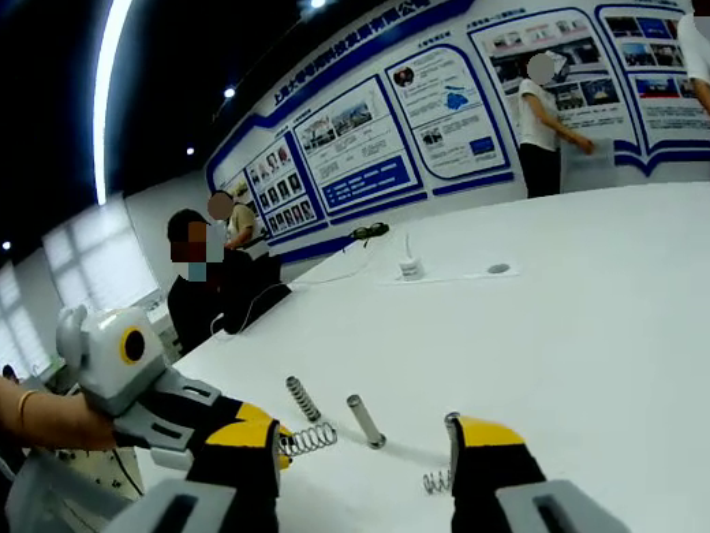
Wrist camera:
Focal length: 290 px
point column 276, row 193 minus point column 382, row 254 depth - 2.64 meters
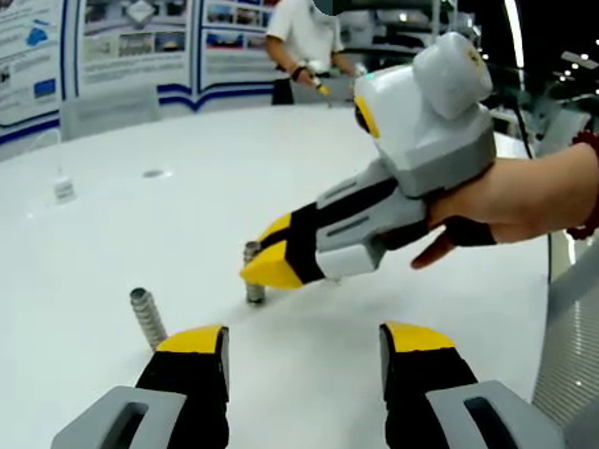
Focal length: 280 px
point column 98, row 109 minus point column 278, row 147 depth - 0.16 meters
